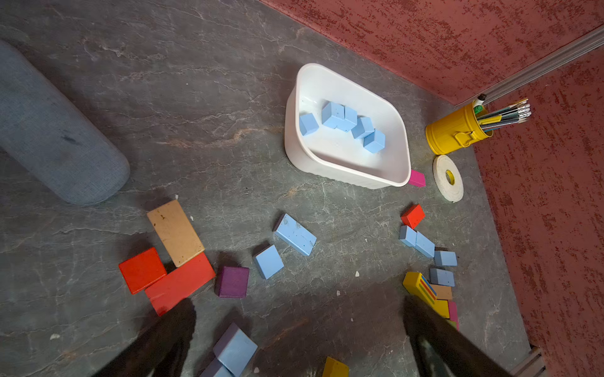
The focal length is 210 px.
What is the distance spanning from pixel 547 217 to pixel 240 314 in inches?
33.41

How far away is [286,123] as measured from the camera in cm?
33.1

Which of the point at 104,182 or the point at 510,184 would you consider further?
the point at 510,184

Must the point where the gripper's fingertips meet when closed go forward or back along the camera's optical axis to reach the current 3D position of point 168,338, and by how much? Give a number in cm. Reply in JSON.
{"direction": "back", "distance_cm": 1.9}

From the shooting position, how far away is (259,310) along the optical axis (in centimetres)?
26.4

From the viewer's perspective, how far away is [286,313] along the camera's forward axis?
279 millimetres

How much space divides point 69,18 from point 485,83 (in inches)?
39.03

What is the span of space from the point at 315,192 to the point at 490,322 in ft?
1.799

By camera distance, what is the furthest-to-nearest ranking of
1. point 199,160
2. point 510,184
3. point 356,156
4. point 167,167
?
1. point 510,184
2. point 356,156
3. point 199,160
4. point 167,167

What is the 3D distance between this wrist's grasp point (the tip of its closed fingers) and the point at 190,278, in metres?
0.177

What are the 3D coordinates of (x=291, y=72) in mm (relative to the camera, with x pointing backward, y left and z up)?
(-397, 15, 200)

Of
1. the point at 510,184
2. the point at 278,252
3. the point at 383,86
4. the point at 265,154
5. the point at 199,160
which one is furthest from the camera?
the point at 510,184

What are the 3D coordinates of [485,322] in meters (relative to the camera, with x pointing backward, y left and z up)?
(-0.500, -0.439, -0.301)

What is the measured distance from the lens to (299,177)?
13.59 inches

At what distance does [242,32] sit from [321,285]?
41.0 cm

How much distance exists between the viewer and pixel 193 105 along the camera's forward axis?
0.290 metres

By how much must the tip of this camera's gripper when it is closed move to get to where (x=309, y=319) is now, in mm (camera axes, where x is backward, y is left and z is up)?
(-197, -13, -121)

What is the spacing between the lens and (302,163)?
1.041 feet

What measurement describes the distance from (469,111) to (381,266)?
16.20 inches

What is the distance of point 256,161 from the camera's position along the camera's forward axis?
31.4 centimetres

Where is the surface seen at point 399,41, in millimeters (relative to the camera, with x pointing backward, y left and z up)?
(-522, -248, 337)

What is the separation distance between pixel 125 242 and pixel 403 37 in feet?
2.144

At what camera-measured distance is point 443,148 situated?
56.5 centimetres

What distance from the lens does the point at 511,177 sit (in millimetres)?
673

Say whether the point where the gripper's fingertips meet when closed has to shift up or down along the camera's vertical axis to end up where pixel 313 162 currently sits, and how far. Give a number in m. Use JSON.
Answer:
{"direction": "up", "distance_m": 0.082}

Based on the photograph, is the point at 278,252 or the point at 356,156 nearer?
the point at 278,252
